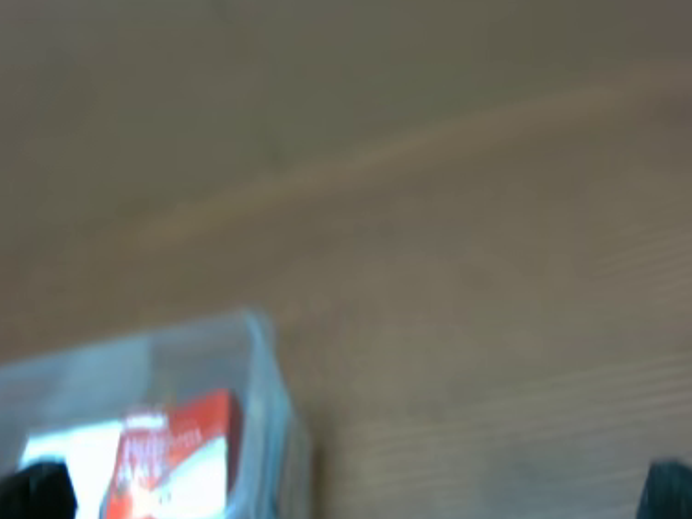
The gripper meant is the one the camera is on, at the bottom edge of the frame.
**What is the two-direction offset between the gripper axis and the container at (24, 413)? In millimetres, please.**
left: 220 mm; down: 179 mm

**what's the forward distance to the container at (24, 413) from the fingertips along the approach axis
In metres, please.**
0.252 m

